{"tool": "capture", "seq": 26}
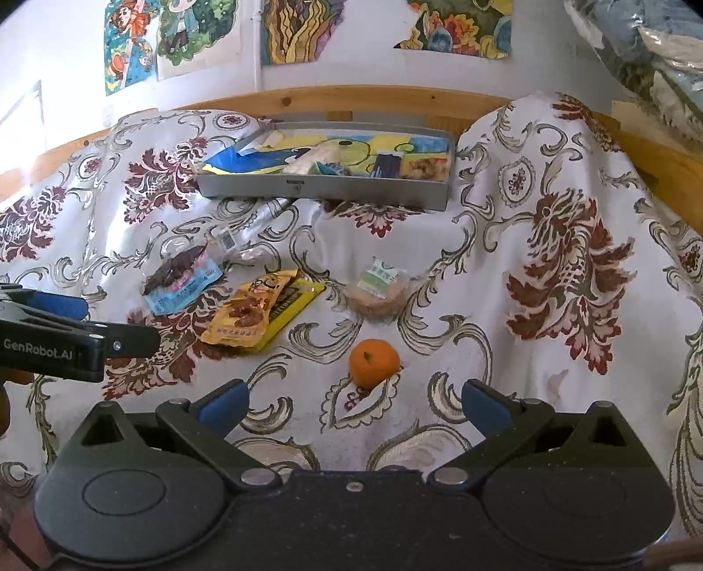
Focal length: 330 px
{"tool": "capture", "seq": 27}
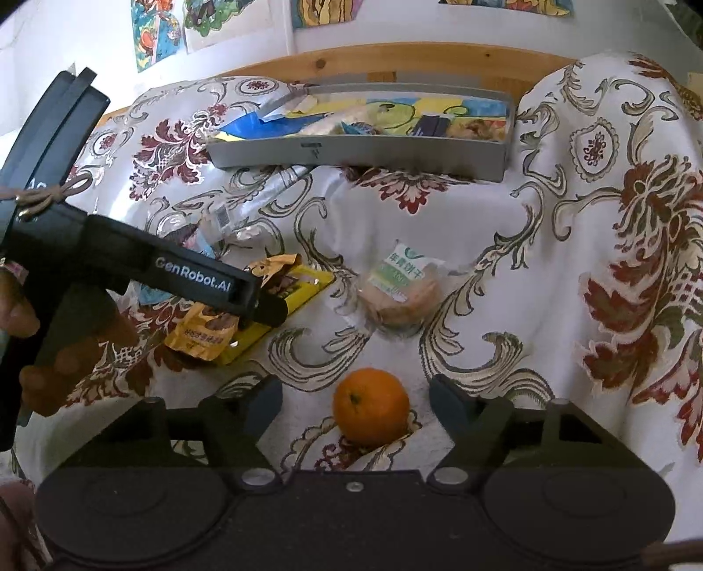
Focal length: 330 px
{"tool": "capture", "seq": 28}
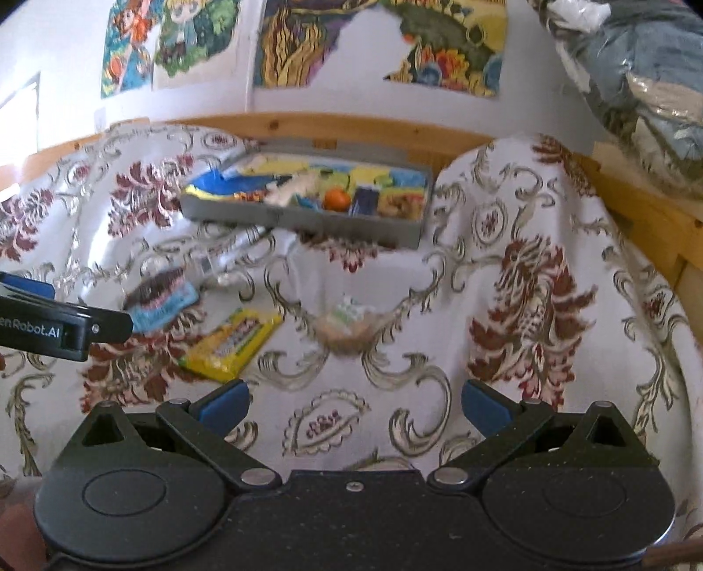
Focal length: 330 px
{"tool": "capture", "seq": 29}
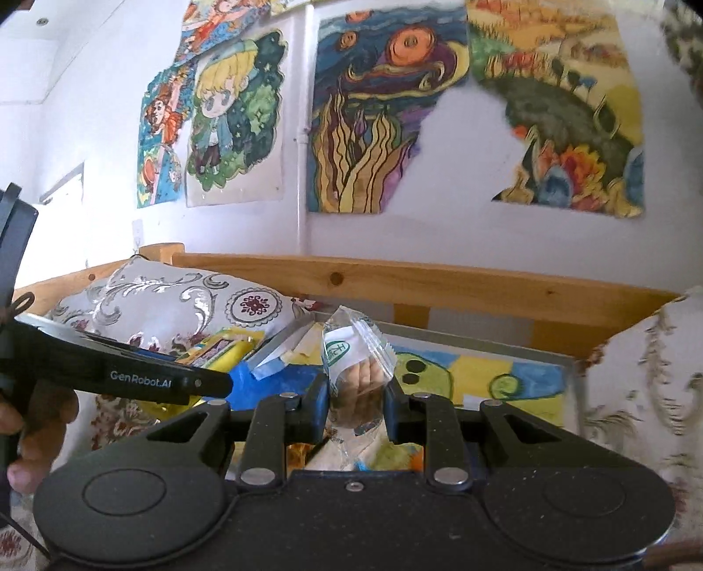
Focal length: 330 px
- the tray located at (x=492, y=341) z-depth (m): 0.39
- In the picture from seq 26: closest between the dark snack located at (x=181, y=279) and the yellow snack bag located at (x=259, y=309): yellow snack bag
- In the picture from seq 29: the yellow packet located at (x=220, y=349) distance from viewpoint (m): 0.23
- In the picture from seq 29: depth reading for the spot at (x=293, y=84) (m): 0.47
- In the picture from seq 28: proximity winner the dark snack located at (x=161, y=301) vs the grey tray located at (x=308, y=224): dark snack
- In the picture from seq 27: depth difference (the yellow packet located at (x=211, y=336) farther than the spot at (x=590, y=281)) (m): 0.05
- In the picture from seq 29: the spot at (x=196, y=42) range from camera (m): 0.52
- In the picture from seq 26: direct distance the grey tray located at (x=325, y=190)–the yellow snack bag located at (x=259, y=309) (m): 0.18
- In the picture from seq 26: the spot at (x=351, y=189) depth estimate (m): 0.37
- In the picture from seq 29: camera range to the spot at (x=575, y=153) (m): 0.34
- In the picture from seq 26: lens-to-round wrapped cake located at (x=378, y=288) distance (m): 0.28
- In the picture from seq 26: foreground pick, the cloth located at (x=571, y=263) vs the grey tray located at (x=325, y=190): cloth
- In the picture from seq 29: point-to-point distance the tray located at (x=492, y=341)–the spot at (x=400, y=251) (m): 0.19
